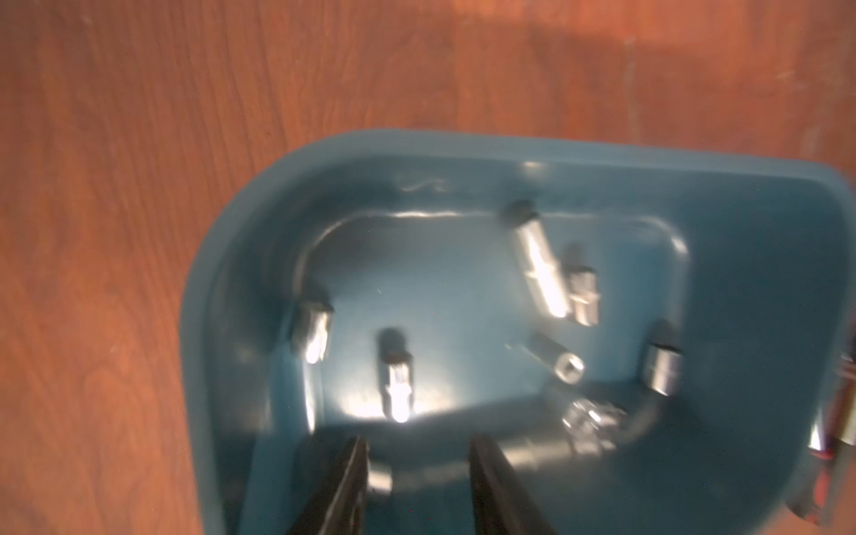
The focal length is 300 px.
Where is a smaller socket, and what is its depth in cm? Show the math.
Location: (310, 335)
Endpoints: (293, 330), (329, 335)
Apparent span = sqrt((329 - 293)^2 + (335 - 330)^2) = 36 px
Actual span ≈ 1.5 cm
Distance = focal length * actual span / apparent span = 300 * 1.5 / 36 = 12.5 cm
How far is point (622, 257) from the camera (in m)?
0.17
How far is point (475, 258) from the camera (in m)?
0.15
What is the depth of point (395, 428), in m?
0.16
